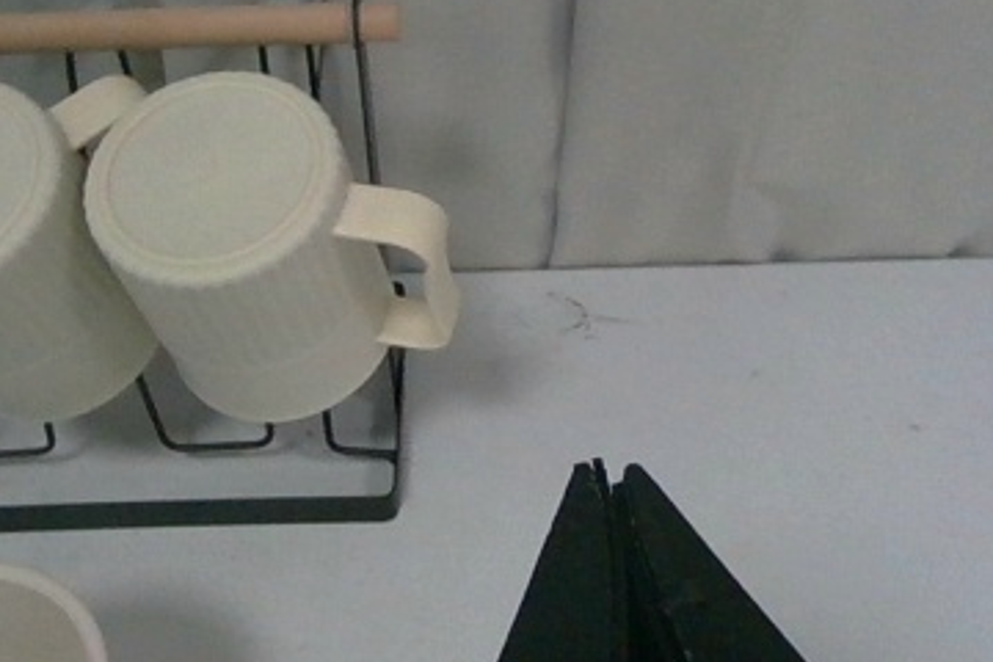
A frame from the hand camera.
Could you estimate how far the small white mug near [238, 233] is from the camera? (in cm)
30.1

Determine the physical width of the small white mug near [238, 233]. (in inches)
2.8

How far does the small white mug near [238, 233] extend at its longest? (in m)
0.114

